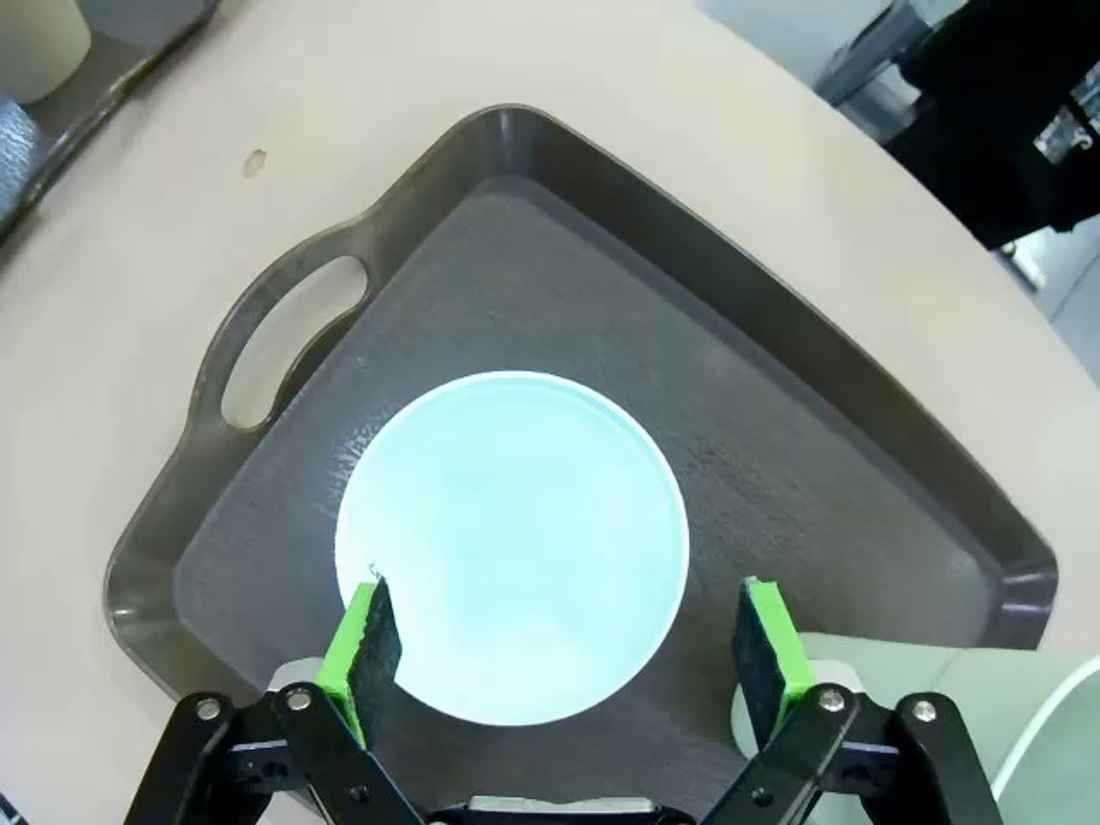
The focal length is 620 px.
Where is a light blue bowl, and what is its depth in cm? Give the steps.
Pixel: (513, 547)
Edge pixels: (417, 398), (612, 693)
Span in pixels = √((612 − 417)² + (693 − 398)²) = 354 px
Physical span ≈ 11.3 cm
Distance = focal length × physical span ÷ span in pixels = 620 × 11.3 ÷ 354 = 19.8 cm
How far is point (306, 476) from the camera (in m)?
0.238
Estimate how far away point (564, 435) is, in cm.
19.9
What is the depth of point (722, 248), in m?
0.255
